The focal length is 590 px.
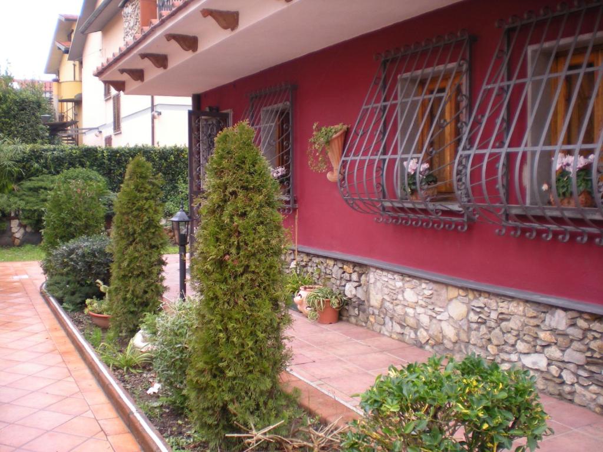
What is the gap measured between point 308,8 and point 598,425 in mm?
4091

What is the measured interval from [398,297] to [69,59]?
24.8m

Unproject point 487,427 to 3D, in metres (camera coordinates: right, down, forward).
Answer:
(0.76, 0.83, 2.42)

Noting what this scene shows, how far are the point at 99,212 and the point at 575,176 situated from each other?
7209mm

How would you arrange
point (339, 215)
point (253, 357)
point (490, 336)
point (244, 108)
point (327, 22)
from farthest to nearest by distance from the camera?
point (244, 108) → point (339, 215) → point (327, 22) → point (490, 336) → point (253, 357)

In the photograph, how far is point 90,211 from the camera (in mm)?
9023

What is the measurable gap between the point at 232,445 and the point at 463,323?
2.39m

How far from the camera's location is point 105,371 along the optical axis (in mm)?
5285

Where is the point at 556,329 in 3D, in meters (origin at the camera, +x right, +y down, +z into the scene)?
(1.83, 0.74, 4.22)

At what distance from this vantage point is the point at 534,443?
8.16ft

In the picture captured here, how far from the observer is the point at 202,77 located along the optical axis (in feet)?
30.6

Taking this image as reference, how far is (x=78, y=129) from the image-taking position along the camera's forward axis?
24.3 meters

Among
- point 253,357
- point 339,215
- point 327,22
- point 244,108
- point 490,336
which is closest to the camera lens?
point 253,357

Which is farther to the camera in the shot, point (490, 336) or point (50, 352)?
point (50, 352)

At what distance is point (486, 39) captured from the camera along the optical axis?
4.91m

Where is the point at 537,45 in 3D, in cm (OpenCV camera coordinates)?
(178, -136, 443)

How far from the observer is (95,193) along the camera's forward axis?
29.7 ft

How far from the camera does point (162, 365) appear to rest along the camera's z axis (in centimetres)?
431

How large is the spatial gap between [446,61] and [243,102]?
4.64 m

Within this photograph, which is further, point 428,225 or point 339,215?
point 339,215

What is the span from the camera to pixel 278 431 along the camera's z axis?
3.53m

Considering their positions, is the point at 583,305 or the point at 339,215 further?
the point at 339,215

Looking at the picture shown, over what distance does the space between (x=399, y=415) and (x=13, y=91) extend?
20173 mm
